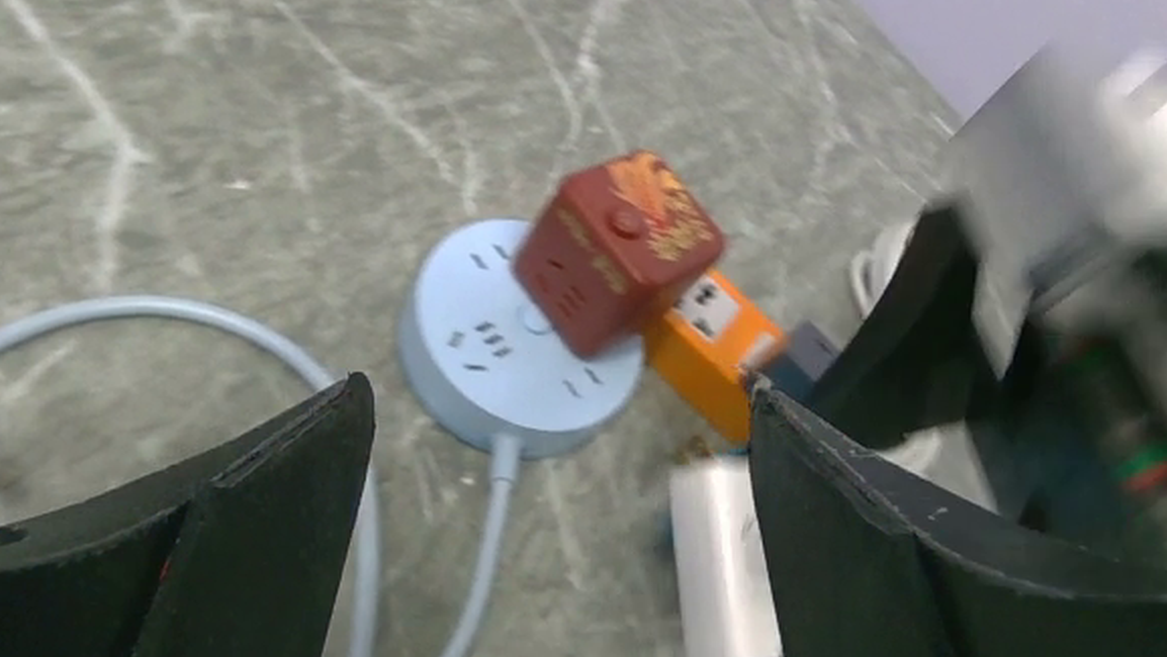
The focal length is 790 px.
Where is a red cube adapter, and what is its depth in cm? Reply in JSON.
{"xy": [621, 241], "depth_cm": 28.9}
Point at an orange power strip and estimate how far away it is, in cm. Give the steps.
Location: (716, 334)
Opposite edges: (683, 397), (764, 316)
Apparent size = sqrt((764 - 683)^2 + (397 - 316)^2) = 115 px
Physical size: about 5.7 cm
Distance = focal length * physical size / apparent size = 790 * 5.7 / 115 = 39.2 cm
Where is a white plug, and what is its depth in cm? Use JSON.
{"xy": [725, 591], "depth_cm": 22.7}
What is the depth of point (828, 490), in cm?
10.1
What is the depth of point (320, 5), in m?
0.410
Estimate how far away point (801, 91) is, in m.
0.589
